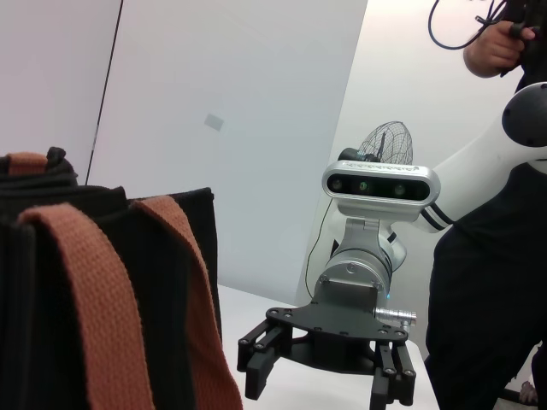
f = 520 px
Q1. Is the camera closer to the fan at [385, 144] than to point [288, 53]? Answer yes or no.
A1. no

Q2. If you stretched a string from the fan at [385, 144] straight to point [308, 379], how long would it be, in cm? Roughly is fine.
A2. about 182 cm

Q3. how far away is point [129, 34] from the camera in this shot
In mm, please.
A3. about 847 mm

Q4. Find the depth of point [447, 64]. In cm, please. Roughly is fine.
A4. about 225 cm

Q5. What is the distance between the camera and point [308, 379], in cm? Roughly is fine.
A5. about 60 cm

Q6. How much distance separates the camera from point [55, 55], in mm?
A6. about 742 mm

